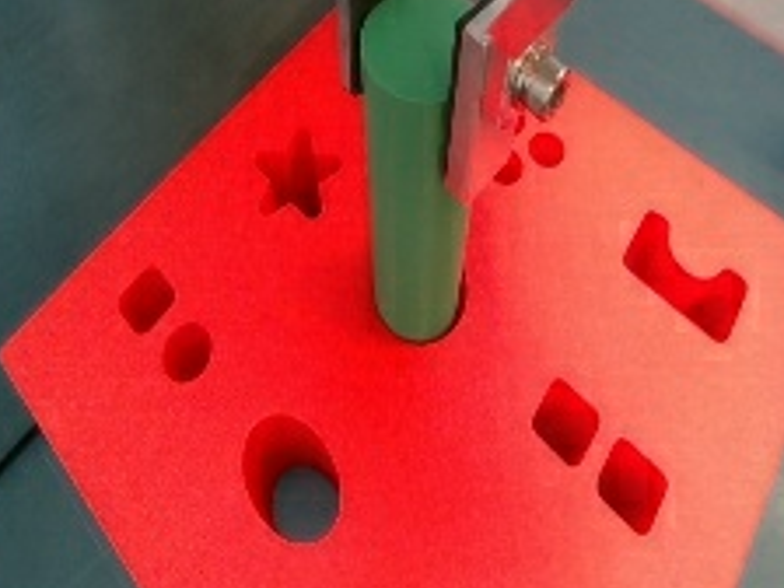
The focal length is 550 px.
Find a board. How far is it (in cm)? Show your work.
Position in the image: (194, 439)
Endpoints: (82, 268), (763, 503)
Span in the image = √((763 − 82)² + (503 − 268)²) = 720 px
Physical span ≈ 25.0 cm
Depth = focal length × physical span / span in the image = 550 × 25.0 / 720 = 19.1 cm
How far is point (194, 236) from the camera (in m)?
0.220
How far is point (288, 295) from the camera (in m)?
0.208
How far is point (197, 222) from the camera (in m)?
0.223
